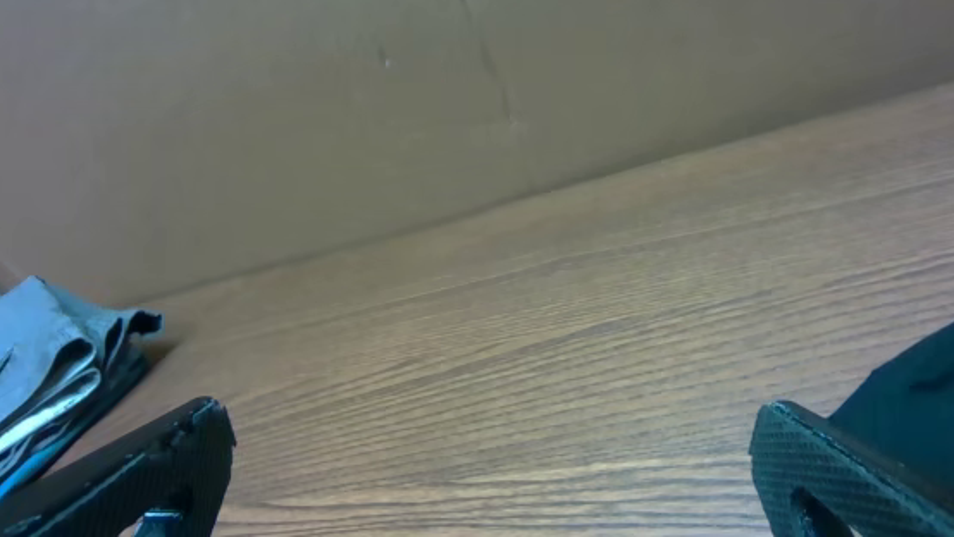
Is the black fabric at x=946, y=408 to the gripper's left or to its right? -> right
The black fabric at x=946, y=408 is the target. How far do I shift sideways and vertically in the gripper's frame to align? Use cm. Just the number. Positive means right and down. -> (20.5, 10.8)
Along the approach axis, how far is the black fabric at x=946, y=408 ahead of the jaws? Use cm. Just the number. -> 12.2
